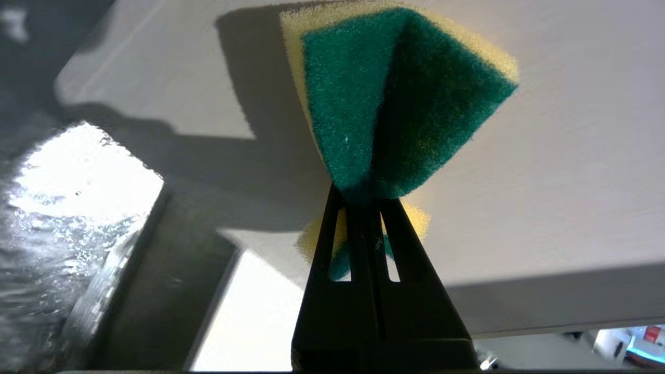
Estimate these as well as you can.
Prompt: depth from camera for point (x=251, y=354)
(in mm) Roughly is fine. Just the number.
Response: 283

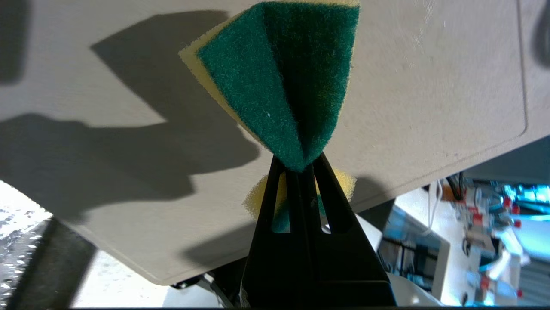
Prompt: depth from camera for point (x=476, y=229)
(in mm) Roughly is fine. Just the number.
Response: 1236

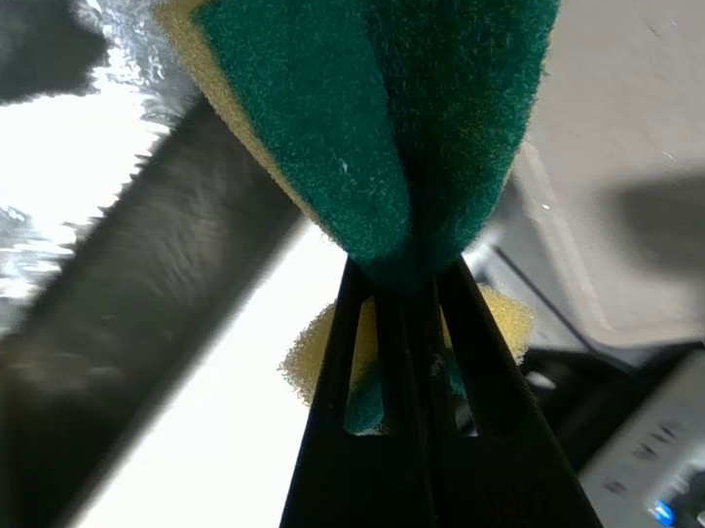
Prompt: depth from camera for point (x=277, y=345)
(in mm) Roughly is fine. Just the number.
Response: 299

